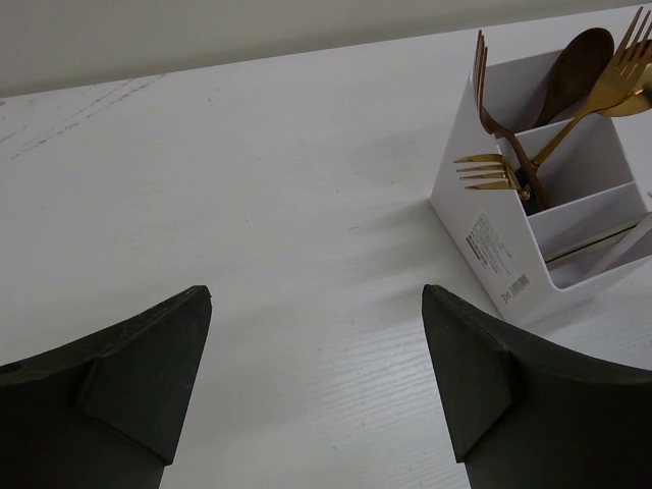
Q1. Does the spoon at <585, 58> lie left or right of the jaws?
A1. Right

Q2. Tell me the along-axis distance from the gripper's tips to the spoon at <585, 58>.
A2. 0.192 m

